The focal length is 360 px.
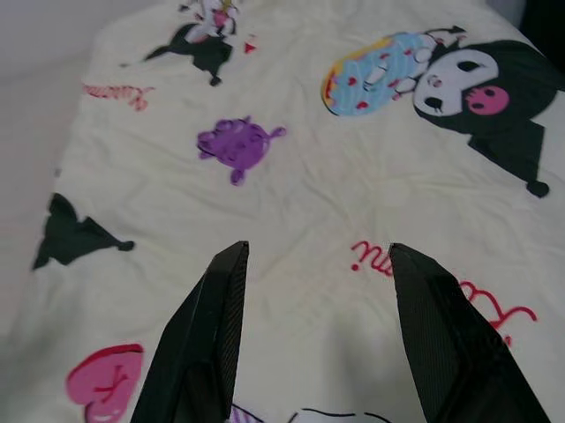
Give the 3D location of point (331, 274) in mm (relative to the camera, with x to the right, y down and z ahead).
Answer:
(45, 60, 329)

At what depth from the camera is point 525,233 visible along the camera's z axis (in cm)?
30.5

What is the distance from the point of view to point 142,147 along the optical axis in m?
0.494

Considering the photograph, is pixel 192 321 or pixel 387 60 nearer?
pixel 192 321

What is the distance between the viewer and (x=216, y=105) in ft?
1.685

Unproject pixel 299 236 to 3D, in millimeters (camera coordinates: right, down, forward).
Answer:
(17, 28, 361)

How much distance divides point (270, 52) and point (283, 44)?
0.025m

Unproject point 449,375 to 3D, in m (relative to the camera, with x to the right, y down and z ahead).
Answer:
(0.033, 0.033, 0.071)

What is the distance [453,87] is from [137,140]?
16.21 inches

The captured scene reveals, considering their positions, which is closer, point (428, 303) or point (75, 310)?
point (428, 303)

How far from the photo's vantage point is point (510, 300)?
281mm

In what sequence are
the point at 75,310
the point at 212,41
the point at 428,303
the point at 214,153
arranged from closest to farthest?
the point at 428,303, the point at 75,310, the point at 214,153, the point at 212,41

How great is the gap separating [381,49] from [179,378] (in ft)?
1.670

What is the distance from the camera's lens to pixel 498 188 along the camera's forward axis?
0.332 meters

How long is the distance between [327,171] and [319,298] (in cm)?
14.6

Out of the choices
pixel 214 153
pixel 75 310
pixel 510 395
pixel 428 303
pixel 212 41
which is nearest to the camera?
pixel 510 395

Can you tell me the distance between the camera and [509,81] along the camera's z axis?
387 mm

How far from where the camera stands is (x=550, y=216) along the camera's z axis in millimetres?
309

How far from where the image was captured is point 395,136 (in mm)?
397

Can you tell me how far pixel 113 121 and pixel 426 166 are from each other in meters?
0.447

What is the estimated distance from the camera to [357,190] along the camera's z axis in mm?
374

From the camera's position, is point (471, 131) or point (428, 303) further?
point (471, 131)

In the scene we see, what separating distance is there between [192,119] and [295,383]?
0.372m
